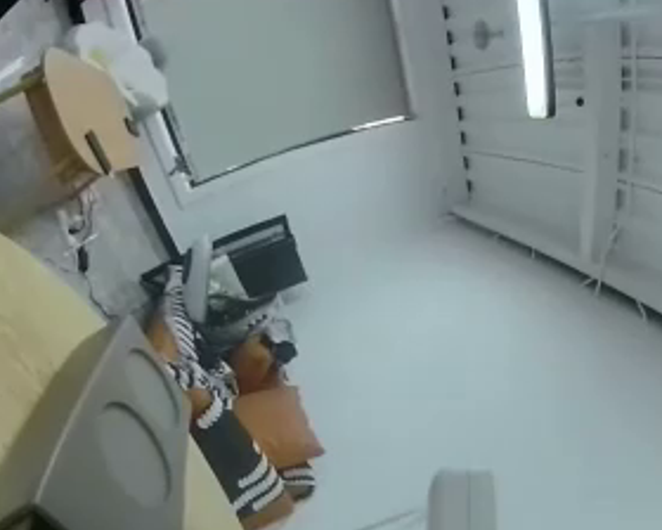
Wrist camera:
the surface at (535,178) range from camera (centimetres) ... 269
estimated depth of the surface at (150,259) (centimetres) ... 292
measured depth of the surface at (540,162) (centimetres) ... 258
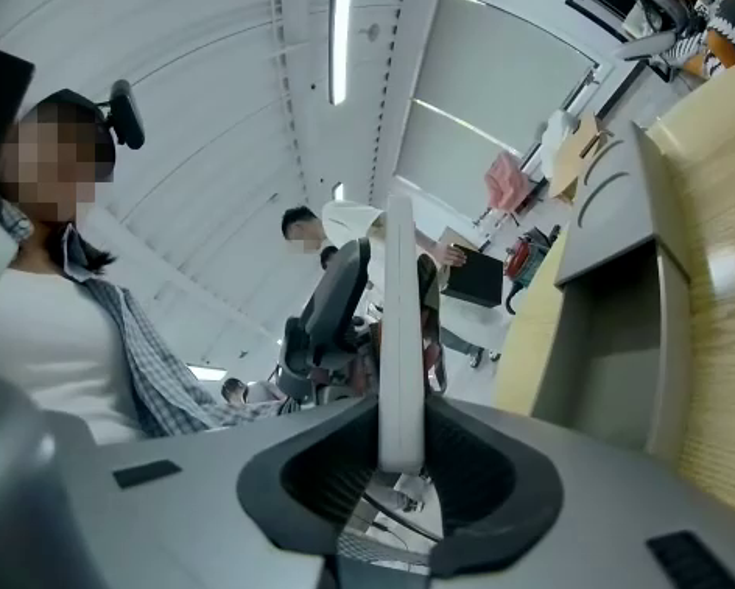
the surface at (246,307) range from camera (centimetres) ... 360
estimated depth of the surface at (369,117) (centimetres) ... 331
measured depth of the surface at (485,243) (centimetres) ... 435
